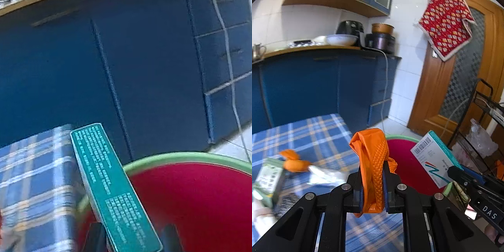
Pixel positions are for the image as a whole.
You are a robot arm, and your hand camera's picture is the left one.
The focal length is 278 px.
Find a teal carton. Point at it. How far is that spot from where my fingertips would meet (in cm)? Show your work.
Where the fingertips would meet: pixel (135, 237), depth ≈ 12.9 cm
Teal carton: pixel (116, 205), depth ≈ 12.4 cm
Ahead = object depth − fingertip depth = 12.4 − 12.9 = -0.5 cm
Right of the fingertips ≈ -0.9 cm
Down from the fingertips ≈ -1.6 cm
Distance = √(ahead² + right² + down²) = √((-0.5)² + (-0.9)² + (-1.6)²) = 1.9 cm
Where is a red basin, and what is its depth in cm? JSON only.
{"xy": [227, 205], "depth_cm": 34.8}
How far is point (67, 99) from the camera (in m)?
0.78
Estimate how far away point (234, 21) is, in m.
1.01
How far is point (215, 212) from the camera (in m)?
0.37
